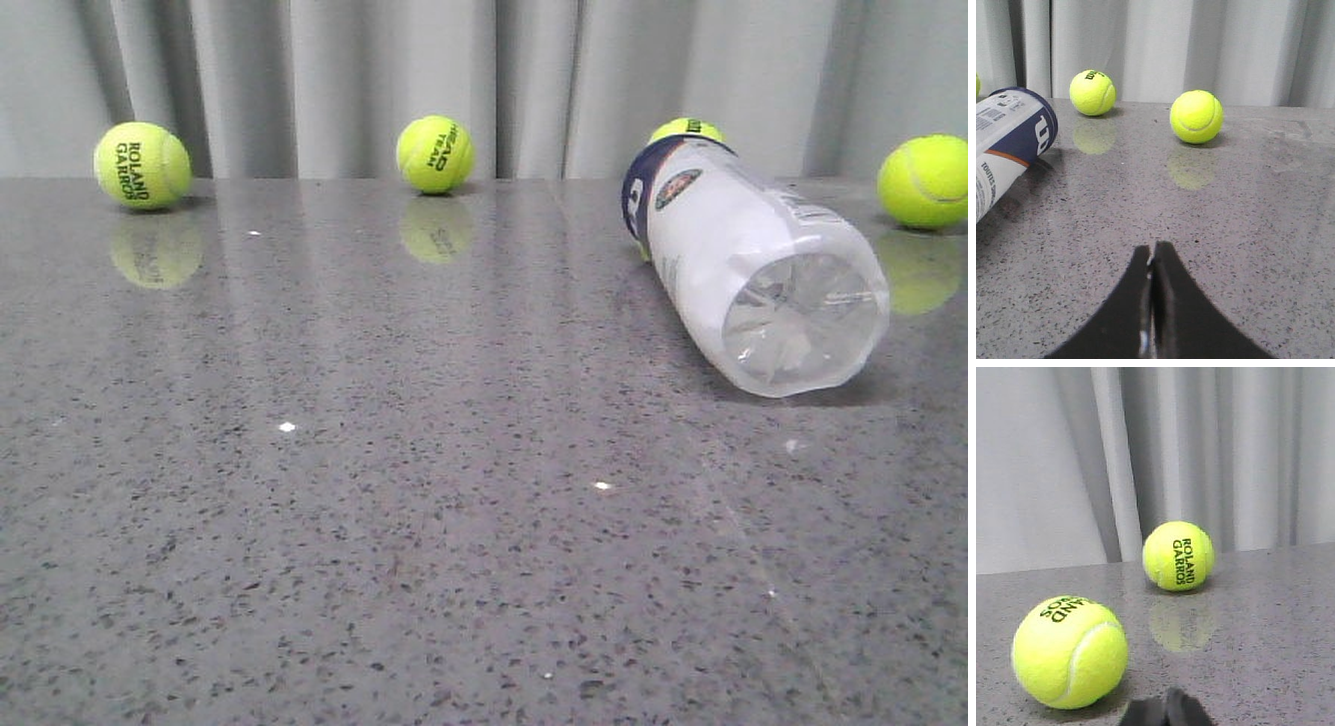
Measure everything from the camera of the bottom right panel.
Input: Can you estimate how wide the tennis ball near (1070,651) actually is in millimetres?
Output: 68 mm
